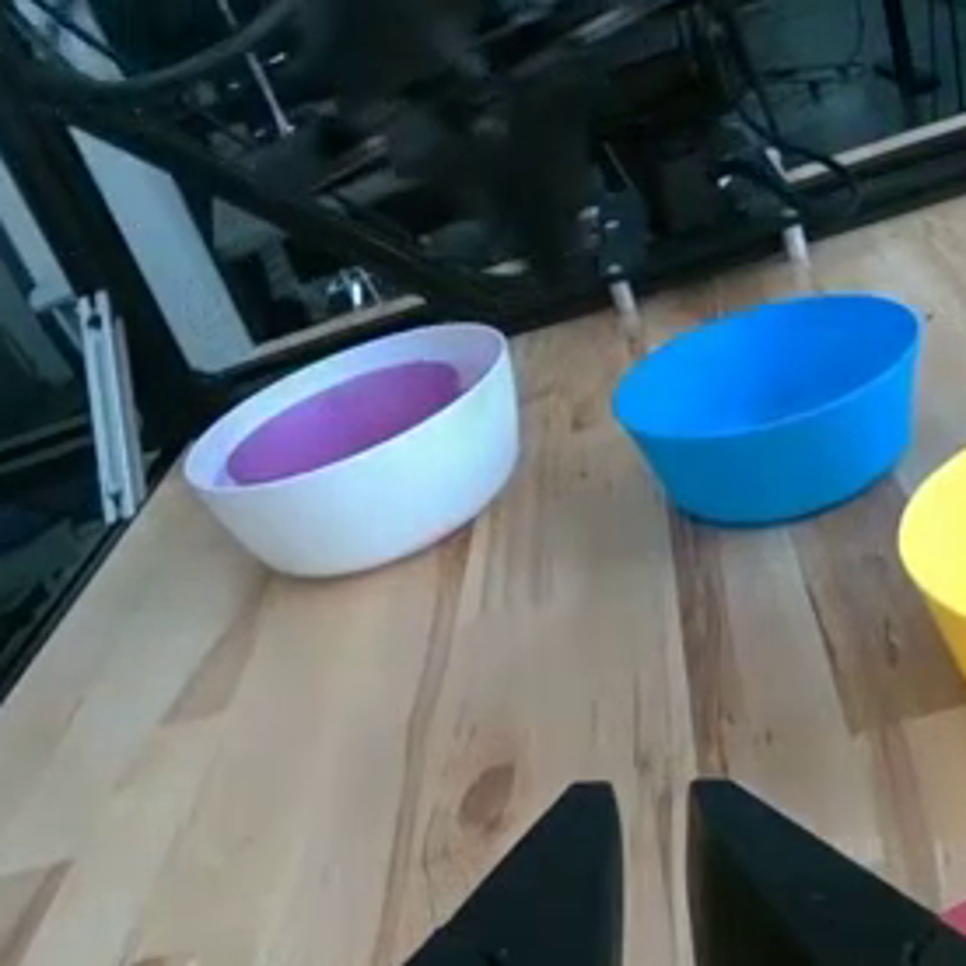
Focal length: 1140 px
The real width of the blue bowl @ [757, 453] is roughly 10.1 cm.
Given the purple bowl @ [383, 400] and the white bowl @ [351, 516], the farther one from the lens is the purple bowl.
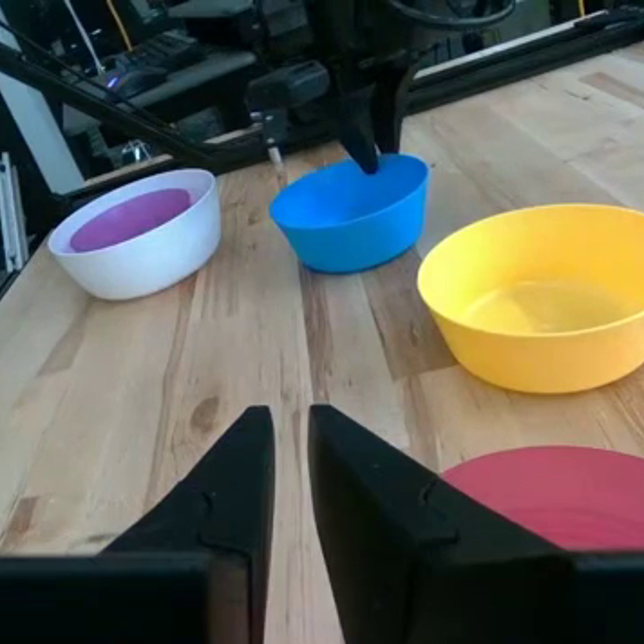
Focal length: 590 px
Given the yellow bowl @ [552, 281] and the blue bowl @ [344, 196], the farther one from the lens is the blue bowl.
